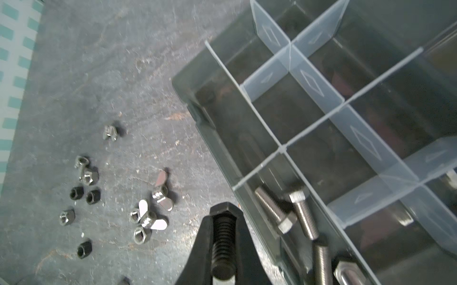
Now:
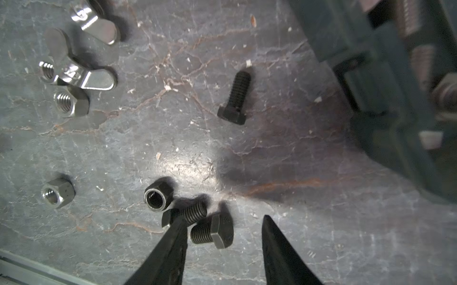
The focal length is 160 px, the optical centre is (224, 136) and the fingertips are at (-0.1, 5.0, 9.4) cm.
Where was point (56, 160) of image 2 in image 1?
[124, 266]
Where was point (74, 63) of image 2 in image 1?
[149, 216]
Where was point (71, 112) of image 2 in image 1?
[142, 242]
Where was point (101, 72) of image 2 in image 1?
[161, 220]
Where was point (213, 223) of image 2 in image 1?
out of view
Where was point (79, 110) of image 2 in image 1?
[146, 240]
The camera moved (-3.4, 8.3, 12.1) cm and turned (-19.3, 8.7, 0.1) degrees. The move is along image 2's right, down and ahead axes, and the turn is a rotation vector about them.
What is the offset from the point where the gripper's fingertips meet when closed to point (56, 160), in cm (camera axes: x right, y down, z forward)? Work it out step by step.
In image 1: (124, 266)
Lens distortion: small
Without the rotation = (124, 266) rotated by (19.3, -8.7, -0.1) degrees = (110, 202)
Shift in x = 110 - 56 = 54 px
Pixels from centre = 110 - 224 = -114 px
Depth = (focal length × move right - pixels from centre × move ahead) / shift = (160 × (-3.4) - (-114) × 12.1) / 54 = (-544 - (-1379.4)) / 54 = 835.4 / 54 = 15.5 cm
Right of the camera = (x - centre x) × depth / focal length = (56 - 224) × 15.5 / 160 = -16.3 cm
Down from the camera = (y - centre y) × depth / focal length = (160 - 136) × 15.5 / 160 = 2.3 cm
Offset = (right, down, depth) - fingertips = (-16.3, 2.3, 15.5) - (-0.1, 5.0, 9.4) = (-16.2, -2.7, 6.1) cm
Would the fingertips close on that exact spot? no
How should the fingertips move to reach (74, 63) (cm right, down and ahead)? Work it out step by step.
In image 1: (149, 216)
Lens distortion: small, but non-square pixels can throw off triangulation
Estimated depth ≈ 12.1 cm
Right of the camera ≈ -11.4 cm
Down from the camera ≈ -5.2 cm
Offset = (right, down, depth) - fingertips = (-11.4, -5.2, 12.1) - (-0.1, 5.0, 9.4) = (-11.3, -10.2, 2.7) cm
Would the fingertips close on that exact spot? no
